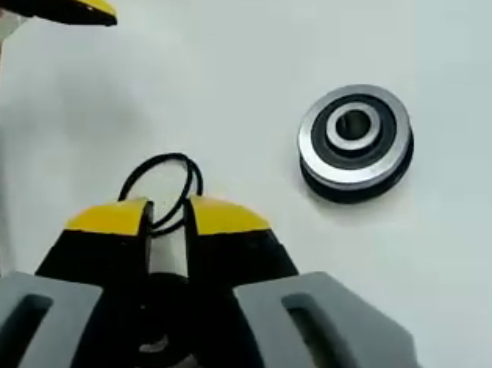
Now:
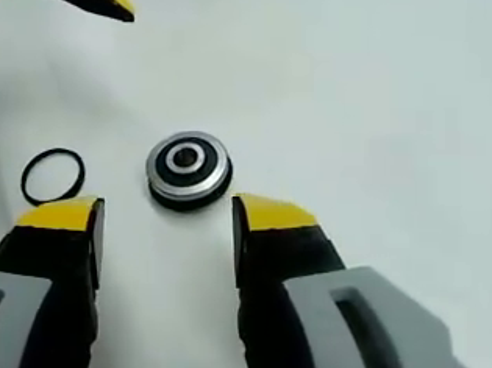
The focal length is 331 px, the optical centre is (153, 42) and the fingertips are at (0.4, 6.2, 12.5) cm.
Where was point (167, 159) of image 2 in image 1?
[328, 129]
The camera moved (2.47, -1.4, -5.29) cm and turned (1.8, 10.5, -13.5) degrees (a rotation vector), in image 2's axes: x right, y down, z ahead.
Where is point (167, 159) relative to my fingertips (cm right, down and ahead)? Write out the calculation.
Same point in image 1: (328, 129)
Lens distortion: too large to triangulate
Estimated depth ≈ 15.8 cm
Right of the camera ≈ 0.7 cm
Down from the camera ≈ 5.8 cm
From the fingertips = (right, down, depth) − fingertips = (0.7, 5.8, 15.8) − (0.4, 6.2, 12.5) = (0.3, -0.4, 3.3) cm
Between the fingers? no
